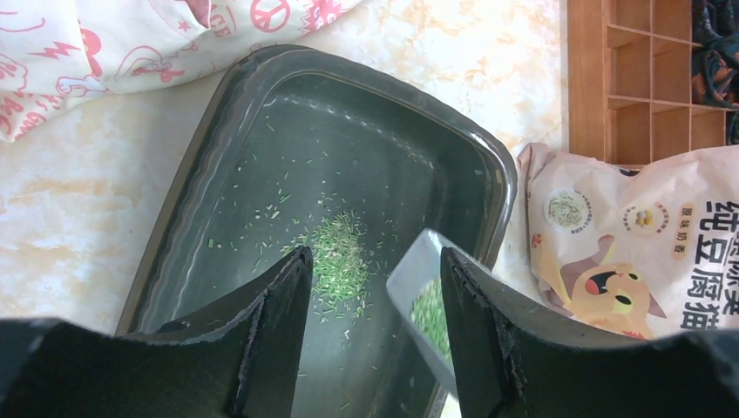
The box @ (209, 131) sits 10 in from the camera.
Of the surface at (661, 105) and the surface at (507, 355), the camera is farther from the surface at (661, 105).
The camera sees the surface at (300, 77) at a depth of 10 in.
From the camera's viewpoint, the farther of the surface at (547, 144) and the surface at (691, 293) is the surface at (547, 144).
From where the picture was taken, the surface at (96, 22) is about 9 in away.
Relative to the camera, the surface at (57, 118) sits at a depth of 11 in.
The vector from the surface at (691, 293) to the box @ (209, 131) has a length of 17 in.
